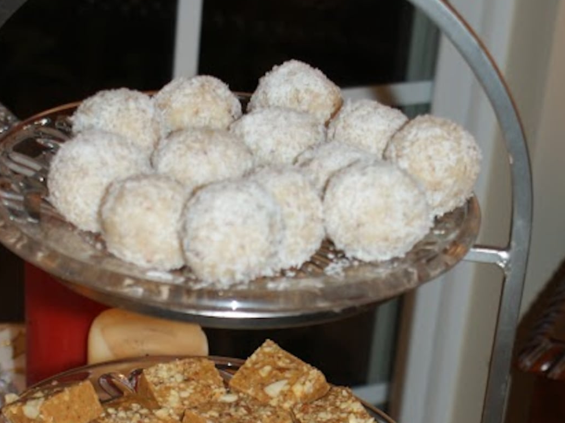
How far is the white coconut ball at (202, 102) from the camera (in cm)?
92.2
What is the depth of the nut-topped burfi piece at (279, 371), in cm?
102.1
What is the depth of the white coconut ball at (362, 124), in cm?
89.3
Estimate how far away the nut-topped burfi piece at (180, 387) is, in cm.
100.3
